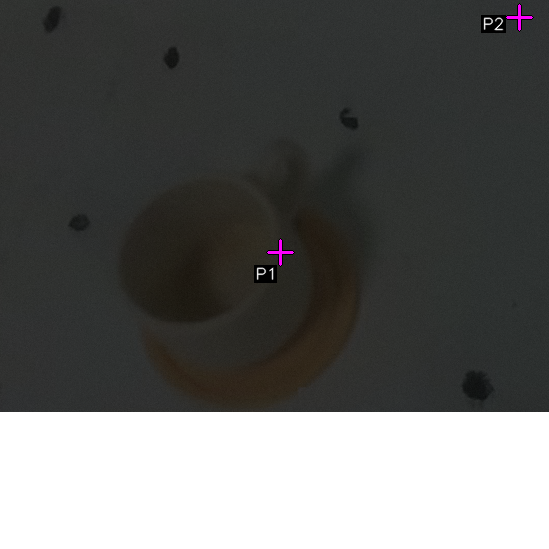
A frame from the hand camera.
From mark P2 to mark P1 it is 12.6 cm.
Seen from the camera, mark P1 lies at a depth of 37.6 cm.
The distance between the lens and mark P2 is 43.0 cm.
